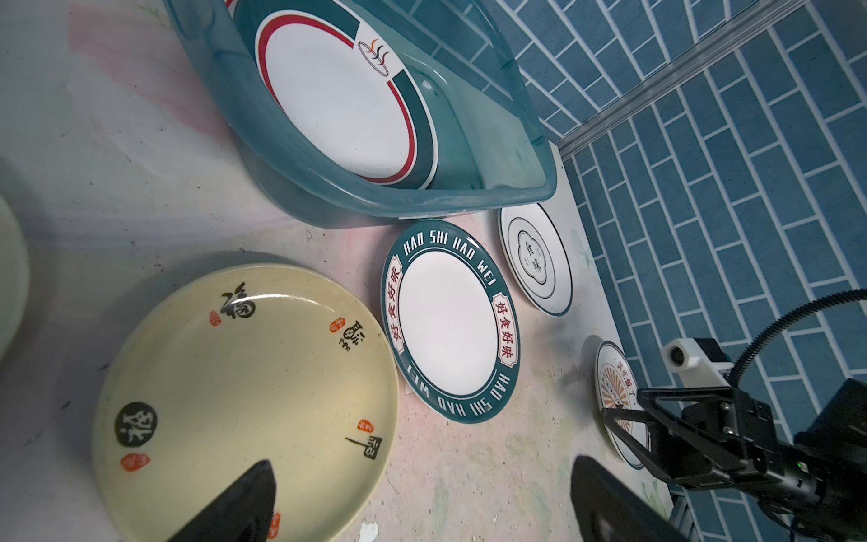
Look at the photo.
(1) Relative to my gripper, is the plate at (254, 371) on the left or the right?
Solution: With respect to the fingers, the plate at (254, 371) is located on the left.
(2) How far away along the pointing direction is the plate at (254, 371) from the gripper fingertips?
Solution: Moving straight along its axis, the tool tip reaches the level of the plate at (254, 371) after 3 in.
